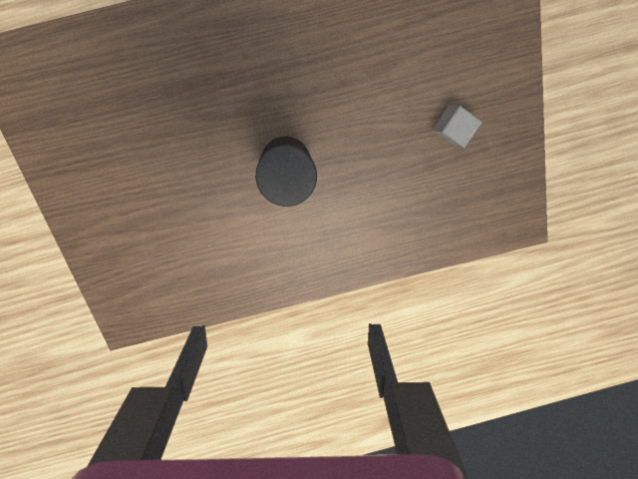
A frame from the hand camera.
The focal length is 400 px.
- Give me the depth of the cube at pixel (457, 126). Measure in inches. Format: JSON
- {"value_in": 11.5}
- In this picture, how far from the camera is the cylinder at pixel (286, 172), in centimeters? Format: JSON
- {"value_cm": 25.2}
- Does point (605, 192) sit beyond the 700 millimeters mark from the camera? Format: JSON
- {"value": false}
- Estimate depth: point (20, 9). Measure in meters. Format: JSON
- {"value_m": 0.266}
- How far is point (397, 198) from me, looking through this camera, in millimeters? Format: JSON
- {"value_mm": 331}
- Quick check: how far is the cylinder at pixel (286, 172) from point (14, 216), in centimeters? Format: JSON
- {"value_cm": 22.6}
